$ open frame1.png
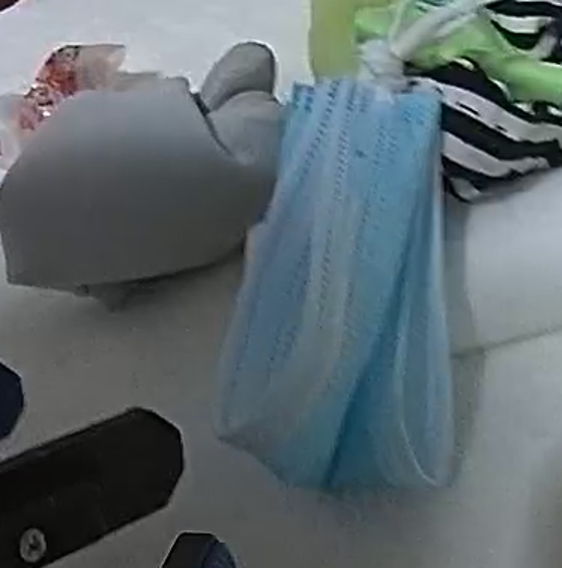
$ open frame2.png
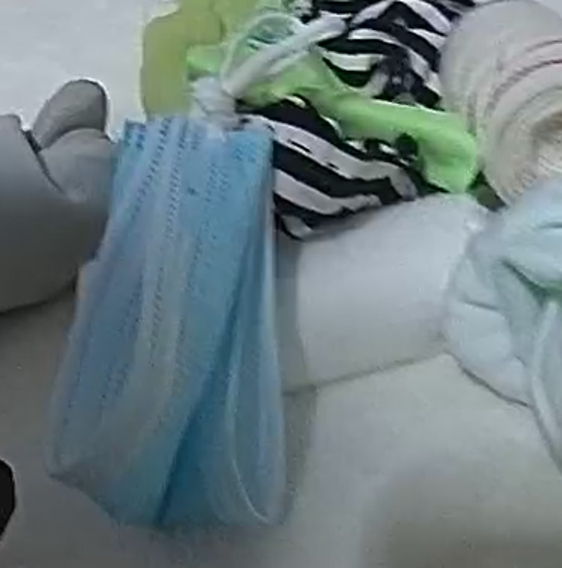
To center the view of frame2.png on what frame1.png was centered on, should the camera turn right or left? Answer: Left.
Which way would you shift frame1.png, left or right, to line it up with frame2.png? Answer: Left.
